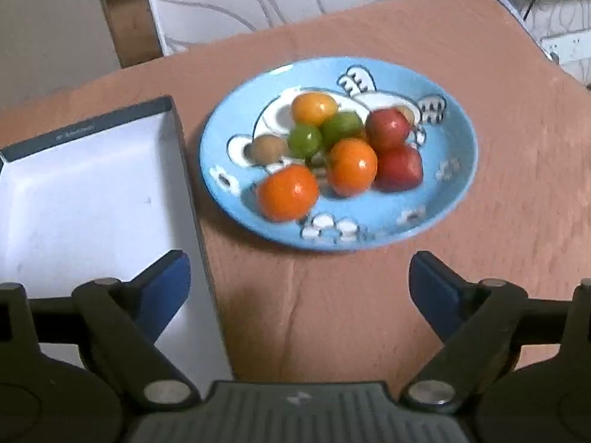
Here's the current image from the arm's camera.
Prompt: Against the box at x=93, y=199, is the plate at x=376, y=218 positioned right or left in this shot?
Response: right

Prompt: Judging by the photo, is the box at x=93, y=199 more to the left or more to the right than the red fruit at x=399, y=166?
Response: left

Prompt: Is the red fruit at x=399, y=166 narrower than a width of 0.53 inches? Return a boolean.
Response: false

